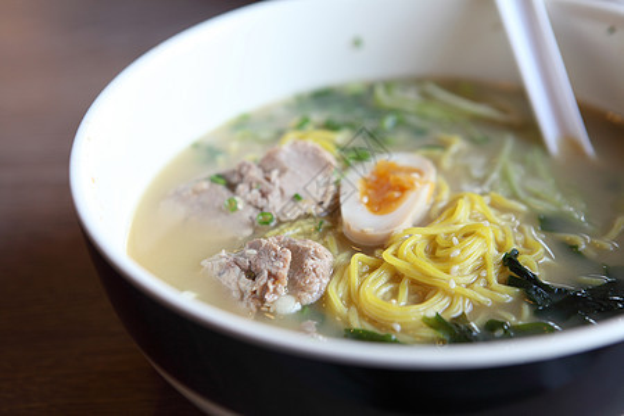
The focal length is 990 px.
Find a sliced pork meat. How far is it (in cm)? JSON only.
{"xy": [262, 189], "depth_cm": 44.3}
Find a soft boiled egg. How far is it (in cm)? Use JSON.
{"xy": [386, 196], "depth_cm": 43.8}
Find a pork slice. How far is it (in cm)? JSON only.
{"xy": [273, 272], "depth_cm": 38.9}
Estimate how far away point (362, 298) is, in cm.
38.6
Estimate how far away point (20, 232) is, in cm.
46.3
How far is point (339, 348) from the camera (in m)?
0.294
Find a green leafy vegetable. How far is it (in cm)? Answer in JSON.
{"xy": [488, 330], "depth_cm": 37.6}
